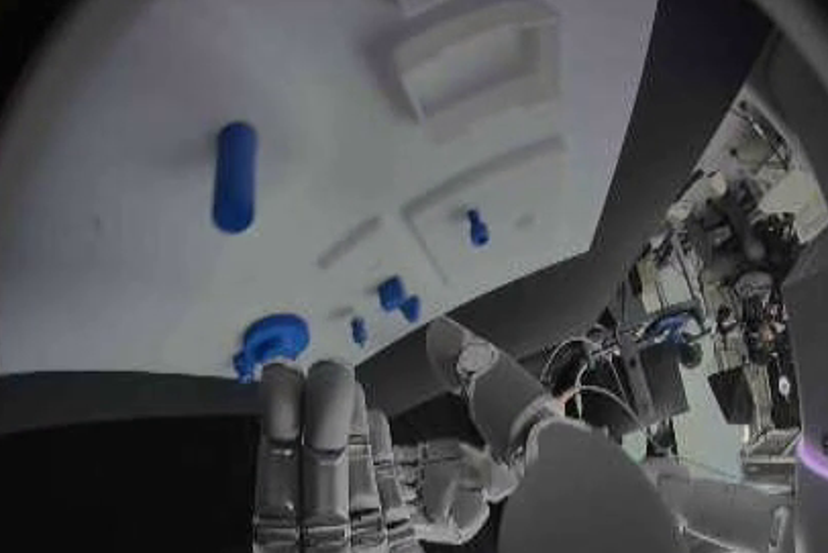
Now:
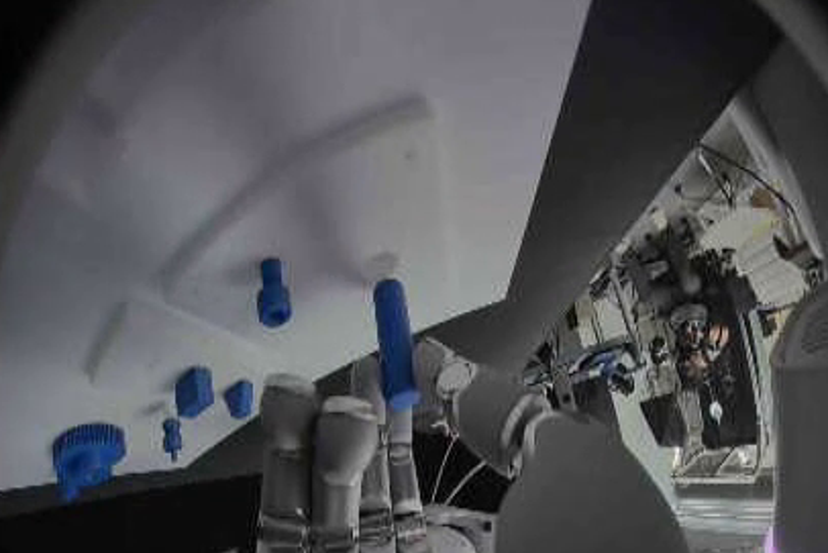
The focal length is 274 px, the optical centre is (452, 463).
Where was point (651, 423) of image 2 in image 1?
[719, 398]
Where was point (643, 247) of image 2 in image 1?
[705, 212]
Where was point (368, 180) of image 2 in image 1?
[532, 176]
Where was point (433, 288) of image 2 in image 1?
[547, 242]
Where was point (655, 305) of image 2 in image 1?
[721, 273]
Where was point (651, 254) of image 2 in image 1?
[713, 219]
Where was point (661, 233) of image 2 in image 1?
[722, 197]
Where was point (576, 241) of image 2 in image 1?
[638, 211]
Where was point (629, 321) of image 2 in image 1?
[693, 288]
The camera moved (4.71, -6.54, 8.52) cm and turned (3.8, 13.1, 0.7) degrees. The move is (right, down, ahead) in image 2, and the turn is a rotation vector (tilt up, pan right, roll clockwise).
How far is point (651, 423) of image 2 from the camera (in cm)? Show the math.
Match in image 1: (719, 398)
Lens distortion: too large to triangulate
Depth ≈ 235.2 cm
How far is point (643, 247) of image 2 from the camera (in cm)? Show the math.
Match in image 1: (705, 212)
Lens distortion: too large to triangulate
Depth ≈ 155.4 cm
